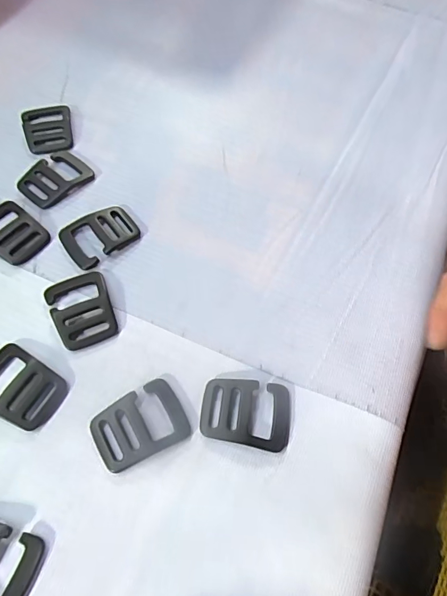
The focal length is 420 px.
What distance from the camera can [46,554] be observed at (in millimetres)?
180

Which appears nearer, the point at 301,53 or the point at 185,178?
the point at 185,178

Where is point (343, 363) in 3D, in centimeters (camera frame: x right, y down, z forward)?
(6.4, 3.5, 22.5)

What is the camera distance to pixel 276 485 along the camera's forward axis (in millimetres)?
196

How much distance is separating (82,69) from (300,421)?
0.295 meters

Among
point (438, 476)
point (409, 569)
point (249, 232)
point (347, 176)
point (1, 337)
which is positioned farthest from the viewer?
point (438, 476)

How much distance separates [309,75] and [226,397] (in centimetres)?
26.7

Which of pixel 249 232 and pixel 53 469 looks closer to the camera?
pixel 53 469

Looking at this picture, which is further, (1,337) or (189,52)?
(189,52)

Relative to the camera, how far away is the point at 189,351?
225mm

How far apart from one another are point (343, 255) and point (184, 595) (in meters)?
0.194

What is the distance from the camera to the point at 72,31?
0.337 meters

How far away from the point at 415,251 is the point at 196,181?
0.148m

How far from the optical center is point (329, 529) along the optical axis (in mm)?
188

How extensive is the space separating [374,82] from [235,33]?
121 millimetres

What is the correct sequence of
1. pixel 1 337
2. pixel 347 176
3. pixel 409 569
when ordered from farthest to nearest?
pixel 409 569 > pixel 347 176 > pixel 1 337

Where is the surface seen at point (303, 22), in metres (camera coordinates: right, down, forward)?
(0.069, -0.239, 0.363)

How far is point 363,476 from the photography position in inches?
7.89

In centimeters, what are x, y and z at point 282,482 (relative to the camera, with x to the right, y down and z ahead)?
(2.8, 8.7, 19.7)

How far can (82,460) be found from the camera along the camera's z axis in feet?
0.646

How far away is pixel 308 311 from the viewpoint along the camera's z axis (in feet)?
0.784

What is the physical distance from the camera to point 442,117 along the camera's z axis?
0.323 meters
